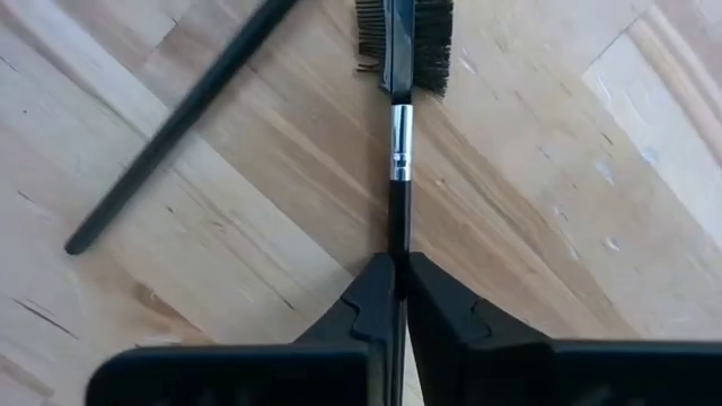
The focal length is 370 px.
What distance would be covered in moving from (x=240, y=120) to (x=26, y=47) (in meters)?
0.052

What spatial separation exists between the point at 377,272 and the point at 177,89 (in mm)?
67

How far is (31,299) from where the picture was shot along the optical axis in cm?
9.6

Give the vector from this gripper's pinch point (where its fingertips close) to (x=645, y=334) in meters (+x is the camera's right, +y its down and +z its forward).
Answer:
(0.075, 0.022, 0.003)

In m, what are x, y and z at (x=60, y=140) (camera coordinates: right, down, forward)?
(-0.077, -0.016, 0.090)

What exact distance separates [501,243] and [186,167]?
87mm

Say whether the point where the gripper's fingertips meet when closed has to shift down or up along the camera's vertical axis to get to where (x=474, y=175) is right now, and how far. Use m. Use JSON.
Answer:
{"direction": "up", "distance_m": 0.026}

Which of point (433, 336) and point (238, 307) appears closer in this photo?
point (433, 336)

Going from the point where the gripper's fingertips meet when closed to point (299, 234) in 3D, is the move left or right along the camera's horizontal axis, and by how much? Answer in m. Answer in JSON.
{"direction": "left", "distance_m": 0.029}

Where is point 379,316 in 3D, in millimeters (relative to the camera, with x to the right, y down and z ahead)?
(2, 21, 67)

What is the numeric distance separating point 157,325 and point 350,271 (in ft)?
0.182

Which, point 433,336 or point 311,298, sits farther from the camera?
point 311,298

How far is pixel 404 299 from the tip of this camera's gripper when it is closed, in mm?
12

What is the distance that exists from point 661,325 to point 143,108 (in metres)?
0.160

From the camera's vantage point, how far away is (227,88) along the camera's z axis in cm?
9.1

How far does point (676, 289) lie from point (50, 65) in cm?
18.2

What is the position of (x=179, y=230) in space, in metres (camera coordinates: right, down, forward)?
(-0.050, 0.007, 0.096)

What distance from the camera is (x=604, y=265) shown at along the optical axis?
0.107 m

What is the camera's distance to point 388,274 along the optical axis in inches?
3.45

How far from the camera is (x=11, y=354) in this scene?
99 millimetres

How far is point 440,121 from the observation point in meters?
0.096

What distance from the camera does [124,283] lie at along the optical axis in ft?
0.320

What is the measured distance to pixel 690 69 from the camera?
9.9 cm

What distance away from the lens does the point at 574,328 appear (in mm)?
110
